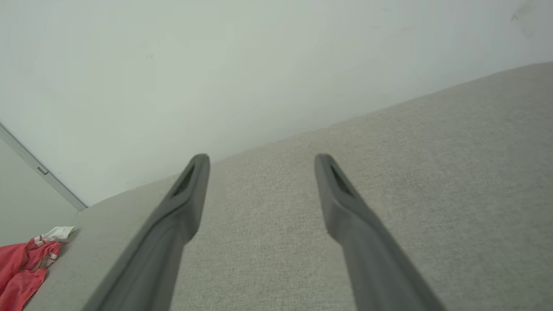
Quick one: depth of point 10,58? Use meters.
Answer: about 0.67 m
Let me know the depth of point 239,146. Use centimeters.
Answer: about 74 cm
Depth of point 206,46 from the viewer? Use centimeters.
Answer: about 59 cm
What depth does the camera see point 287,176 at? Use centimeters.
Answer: about 39 cm
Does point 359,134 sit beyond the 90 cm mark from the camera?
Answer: no
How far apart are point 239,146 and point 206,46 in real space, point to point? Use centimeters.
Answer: about 27 cm
